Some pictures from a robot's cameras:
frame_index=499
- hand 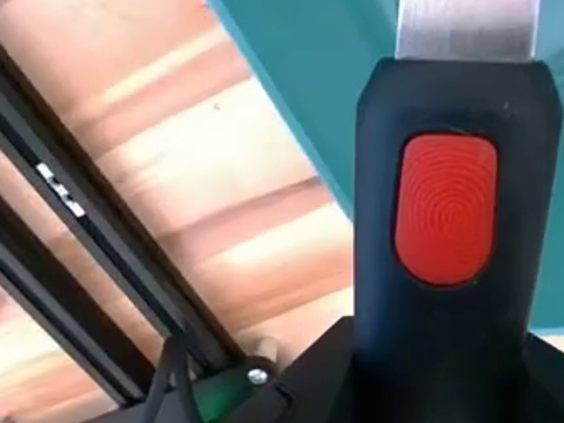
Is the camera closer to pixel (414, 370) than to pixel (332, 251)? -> Yes
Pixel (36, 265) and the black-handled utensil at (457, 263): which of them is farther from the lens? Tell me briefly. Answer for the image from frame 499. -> The farther one is pixel (36, 265).
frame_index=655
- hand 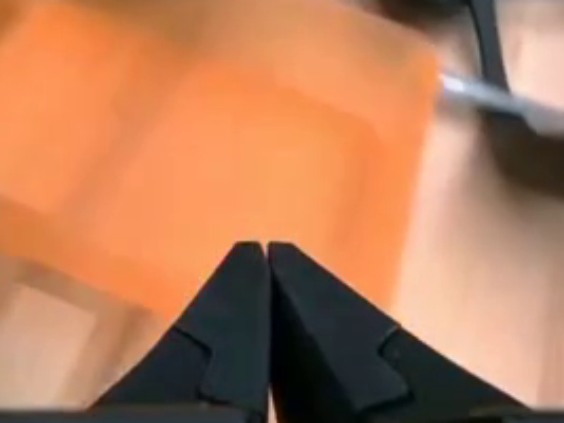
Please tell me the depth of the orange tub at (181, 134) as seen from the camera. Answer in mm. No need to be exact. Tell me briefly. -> Its depth is about 387 millimeters.
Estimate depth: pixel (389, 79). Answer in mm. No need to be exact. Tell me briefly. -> Somewhere near 400 millimeters.
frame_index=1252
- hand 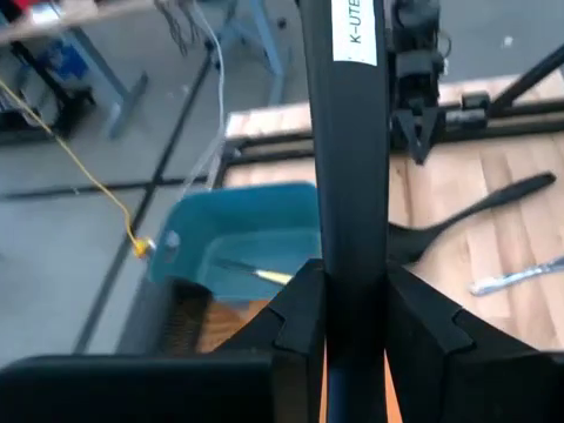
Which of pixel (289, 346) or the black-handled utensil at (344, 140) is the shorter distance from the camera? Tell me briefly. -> Pixel (289, 346), it seems.
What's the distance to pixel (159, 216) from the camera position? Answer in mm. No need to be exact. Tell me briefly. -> Looks like 2133 millimeters.
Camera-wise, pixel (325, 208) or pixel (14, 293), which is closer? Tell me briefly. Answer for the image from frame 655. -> Pixel (14, 293) is nearer.
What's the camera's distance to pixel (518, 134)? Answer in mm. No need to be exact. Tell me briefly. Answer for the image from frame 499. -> That's 61 millimeters.
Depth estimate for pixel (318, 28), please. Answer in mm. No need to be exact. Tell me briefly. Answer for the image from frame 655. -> I'd estimate 389 millimeters.
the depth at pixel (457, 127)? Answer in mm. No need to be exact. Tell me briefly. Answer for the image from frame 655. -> I'd say 445 millimeters.
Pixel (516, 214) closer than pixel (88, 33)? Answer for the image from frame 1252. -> Yes
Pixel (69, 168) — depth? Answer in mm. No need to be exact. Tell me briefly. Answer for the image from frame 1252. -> About 2658 millimeters from the camera.
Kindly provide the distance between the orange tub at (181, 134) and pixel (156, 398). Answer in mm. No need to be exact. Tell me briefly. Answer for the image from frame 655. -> That's roughly 334 millimeters.
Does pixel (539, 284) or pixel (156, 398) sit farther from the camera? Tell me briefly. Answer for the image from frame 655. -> Pixel (539, 284) lies farther out.
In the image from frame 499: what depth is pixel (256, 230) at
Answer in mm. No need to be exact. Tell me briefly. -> Close to 273 millimeters.
